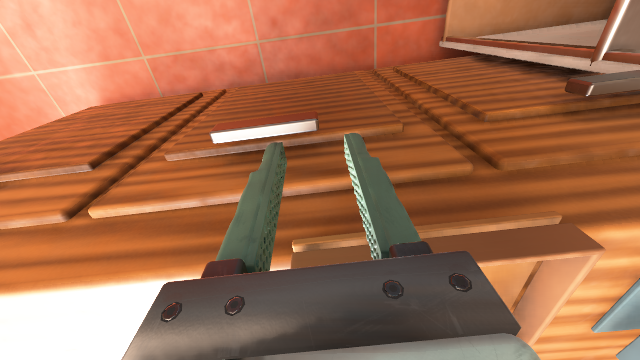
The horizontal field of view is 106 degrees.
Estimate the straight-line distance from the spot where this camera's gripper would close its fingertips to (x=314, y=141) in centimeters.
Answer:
23.9

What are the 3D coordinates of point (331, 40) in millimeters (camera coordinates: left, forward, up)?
(-44, 932, 538)

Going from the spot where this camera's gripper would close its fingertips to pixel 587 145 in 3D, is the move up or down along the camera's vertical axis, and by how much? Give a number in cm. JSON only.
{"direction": "up", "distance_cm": 2.2}

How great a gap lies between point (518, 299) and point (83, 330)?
0.49m

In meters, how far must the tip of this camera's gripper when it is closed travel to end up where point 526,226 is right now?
0.18

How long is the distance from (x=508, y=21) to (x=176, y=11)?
1.20 meters

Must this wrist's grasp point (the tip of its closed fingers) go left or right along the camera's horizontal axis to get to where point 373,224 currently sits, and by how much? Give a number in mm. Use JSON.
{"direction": "right", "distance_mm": 23}

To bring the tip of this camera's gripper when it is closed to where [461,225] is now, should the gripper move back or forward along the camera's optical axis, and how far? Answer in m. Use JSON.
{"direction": "forward", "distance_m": 0.030}

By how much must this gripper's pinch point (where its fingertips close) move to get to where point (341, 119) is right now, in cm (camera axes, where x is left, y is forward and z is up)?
(-4.3, 27.5, 8.9)

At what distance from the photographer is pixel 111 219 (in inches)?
12.39

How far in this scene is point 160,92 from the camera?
1.01 m

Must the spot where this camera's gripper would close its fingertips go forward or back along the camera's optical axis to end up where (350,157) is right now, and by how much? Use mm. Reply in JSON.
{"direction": "back", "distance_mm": 30}

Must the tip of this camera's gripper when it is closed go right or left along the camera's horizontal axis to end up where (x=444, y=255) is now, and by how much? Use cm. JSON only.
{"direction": "right", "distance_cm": 3.5}

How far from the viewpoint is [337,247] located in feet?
0.67

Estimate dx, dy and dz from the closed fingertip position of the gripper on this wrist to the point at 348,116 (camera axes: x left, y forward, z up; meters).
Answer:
(-0.057, 0.284, 0.097)

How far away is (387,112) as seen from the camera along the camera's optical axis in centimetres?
44.4

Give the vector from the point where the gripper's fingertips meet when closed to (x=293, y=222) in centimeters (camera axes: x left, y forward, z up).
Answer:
(2.6, 10.2, -6.9)

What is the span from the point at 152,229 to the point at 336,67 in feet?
2.98

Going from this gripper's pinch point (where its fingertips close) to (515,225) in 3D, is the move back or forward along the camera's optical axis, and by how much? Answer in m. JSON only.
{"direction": "forward", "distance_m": 0.030}

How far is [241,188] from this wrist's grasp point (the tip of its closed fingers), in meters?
0.18
